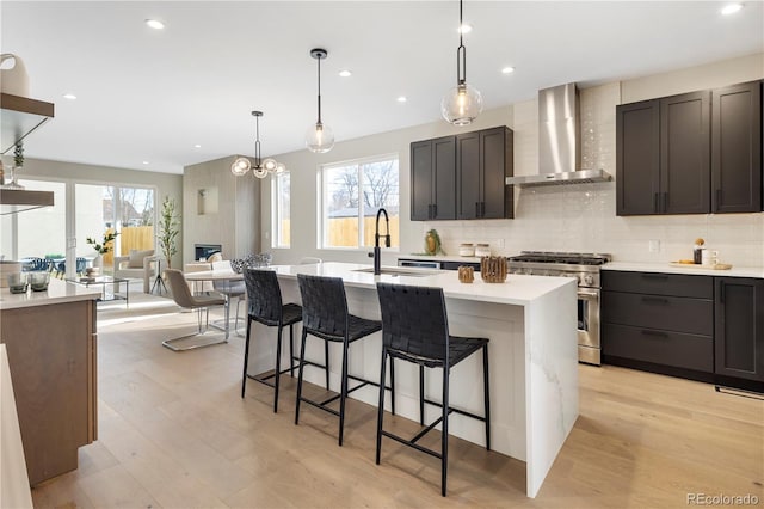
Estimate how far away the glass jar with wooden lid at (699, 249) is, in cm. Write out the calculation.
Endpoints: (700, 237), (696, 264)
Actual span ≈ 24.6 cm
Span in pixels = √((700 - 696)² + (264 - 237)²) = 27 px
Focal length ≈ 400 px
Distance from the camera = focal length × actual span / span in pixels = 400 × 24.6 / 27 = 364.4 cm
